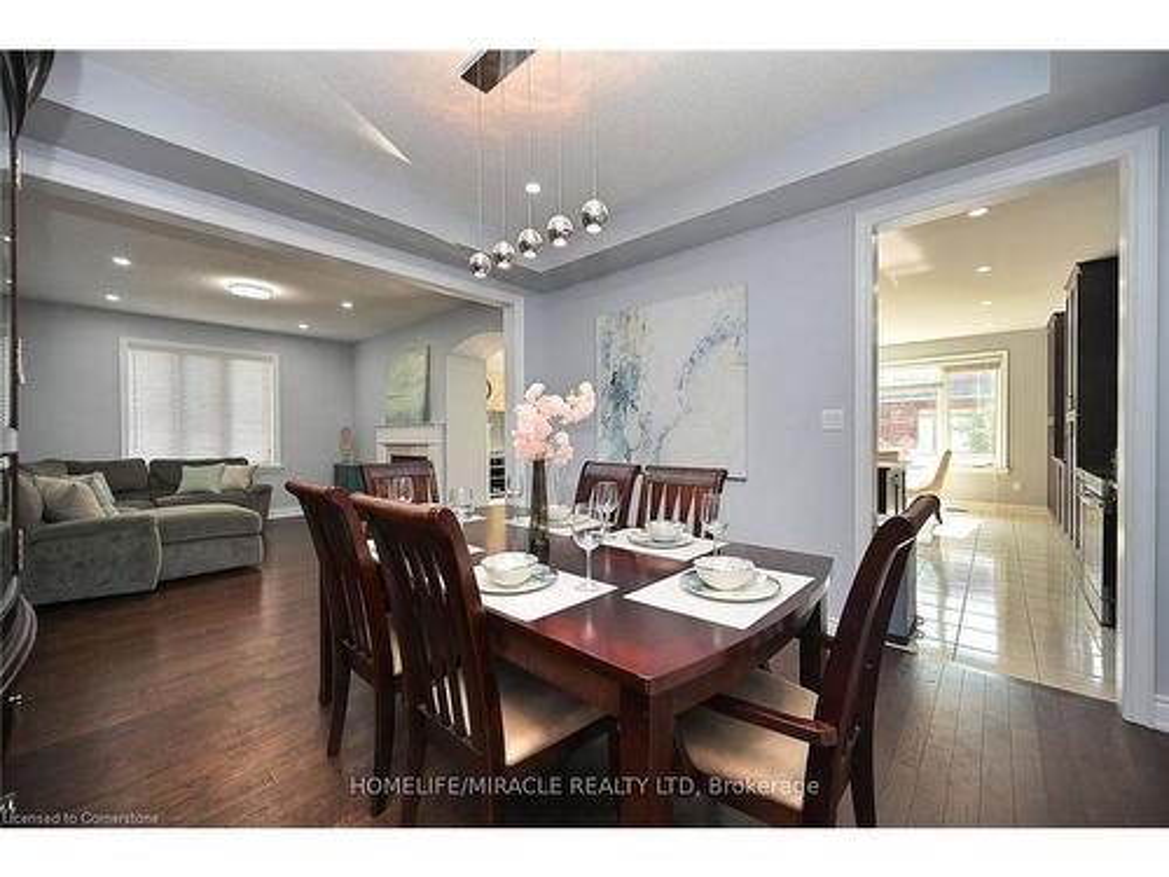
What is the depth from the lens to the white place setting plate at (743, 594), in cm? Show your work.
Opposite edges: (681, 586), (782, 587)
Physical size across the line of sight ~ 26.4 cm
Size in the image = sqrt((782 - 681)**2 + (587 - 586)**2) = 101 px
Focal length ~ 490 px
Distance from the camera = focal length * physical size / size in the image = 490 * 26.4 / 101 = 128.1 cm
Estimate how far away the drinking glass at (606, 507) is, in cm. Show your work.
Opposite edges: (604, 481), (604, 534)
Physical size across the line of sight ~ 17.3 cm
Size in the image = 534 - 481 = 53 px
Distance from the camera = focal length * physical size / size in the image = 490 * 17.3 / 53 = 159.9 cm
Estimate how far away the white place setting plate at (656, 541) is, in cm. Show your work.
Opposite edges: (626, 538), (695, 539)
Physical size across the line of sight ~ 26.0 cm
Size in the image = sqrt((695 - 626)**2 + (539 - 538)**2) = 69 px
Distance from the camera = focal length * physical size / size in the image = 490 * 26.0 / 69 = 184.6 cm
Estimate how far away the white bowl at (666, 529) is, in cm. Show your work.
Opposite edges: (644, 529), (683, 531)
Physical size across the line of sight ~ 14.7 cm
Size in the image = sqrt((683 - 644)**2 + (531 - 529)**2) = 39 px
Distance from the camera = focal length * physical size / size in the image = 490 * 14.7 / 39 = 184.7 cm
